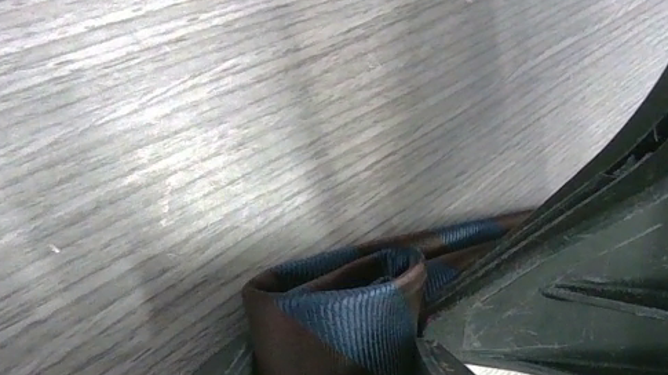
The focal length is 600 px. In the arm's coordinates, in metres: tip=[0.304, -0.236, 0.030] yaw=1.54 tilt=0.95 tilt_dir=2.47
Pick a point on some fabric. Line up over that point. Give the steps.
Fabric: at (339, 305)
Going straight down, the gripper lands at: (332, 346)
Gap right in the picture ≈ -0.018 m
Gap up in the picture ≈ 0.016 m
Picture right, in the arm's axes = (cos(yaw), sin(yaw)) = (cos(1.54), sin(1.54)) = (0.031, 1.000)
Picture up, in the arm's axes = (-sin(yaw), cos(yaw)) = (-1.000, 0.031)
Move = gap right × picture right + gap up × picture up = -0.018 × (0.031, 1.000) + 0.016 × (-1.000, 0.031) = (-0.017, -0.018) m
Target = tip + move = (0.304, -0.236) + (-0.017, -0.018) = (0.287, -0.254) m
Length of the move = √((-0.017)² + (-0.018)²) = 0.025 m
Lined up already (within 0.02 m)? 0.025 ≥ 0.02, so no
